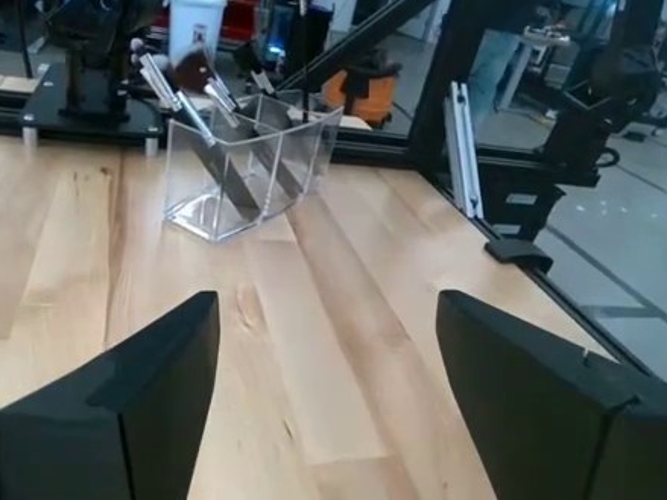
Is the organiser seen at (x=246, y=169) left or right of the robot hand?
left

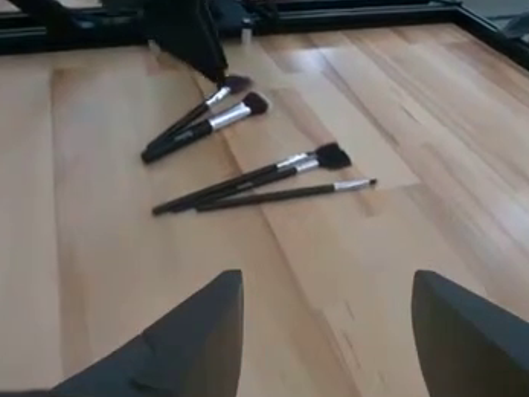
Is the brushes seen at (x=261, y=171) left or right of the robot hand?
left

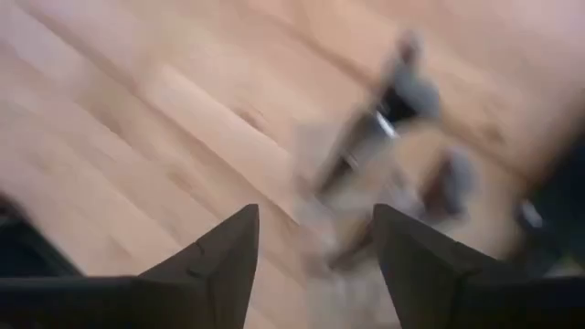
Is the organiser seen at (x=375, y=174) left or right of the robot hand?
right

